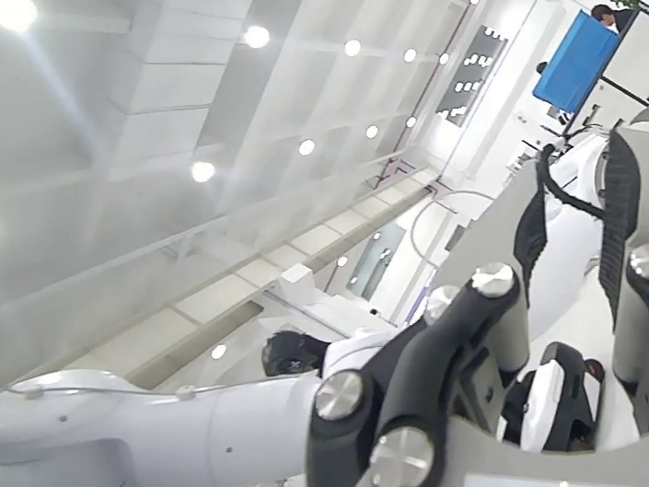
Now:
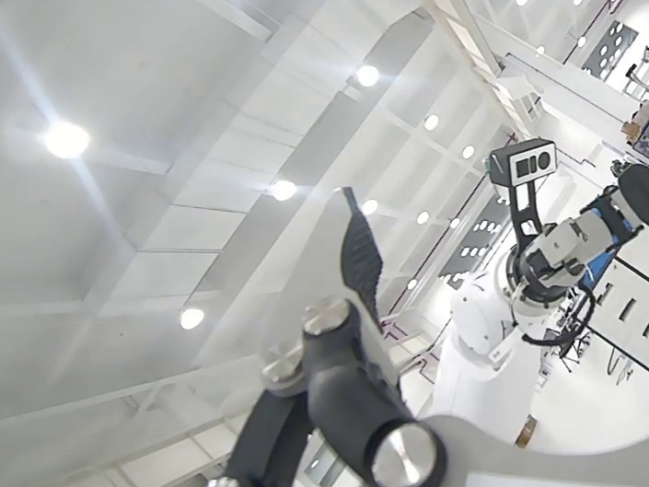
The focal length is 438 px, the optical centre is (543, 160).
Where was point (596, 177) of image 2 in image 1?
[586, 0]
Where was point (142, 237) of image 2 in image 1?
[120, 104]
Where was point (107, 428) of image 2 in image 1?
[150, 283]
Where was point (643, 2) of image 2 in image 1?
out of view
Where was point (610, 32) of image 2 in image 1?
out of view
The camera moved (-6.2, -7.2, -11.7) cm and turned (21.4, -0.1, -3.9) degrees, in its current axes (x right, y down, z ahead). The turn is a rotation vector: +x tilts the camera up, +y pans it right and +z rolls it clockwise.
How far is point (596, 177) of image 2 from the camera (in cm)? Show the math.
In image 1: (586, 0)
Lens distortion: small
With the camera's turn undone = (586, 0) rotated by (-21.4, 0.1, 3.9) degrees = (589, 173)
Shift in x = 589 - 596 = -7 px, too small to triangulate
Depth ≈ 642.9 cm
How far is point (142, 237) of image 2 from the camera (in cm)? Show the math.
In image 1: (120, 104)
Lens distortion: too large to triangulate
Depth ≈ 295.9 cm
